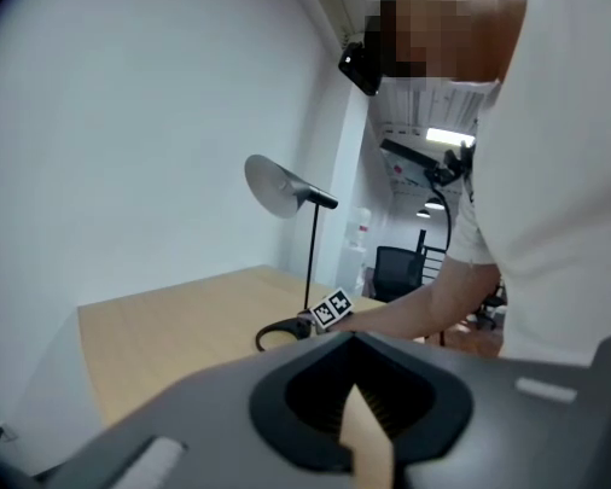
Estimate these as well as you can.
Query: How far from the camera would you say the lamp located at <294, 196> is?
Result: 14.2 inches
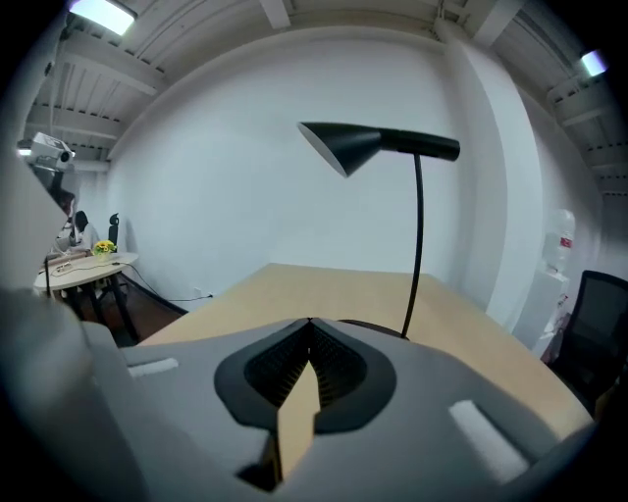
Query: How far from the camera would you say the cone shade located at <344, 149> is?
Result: 8.2 inches
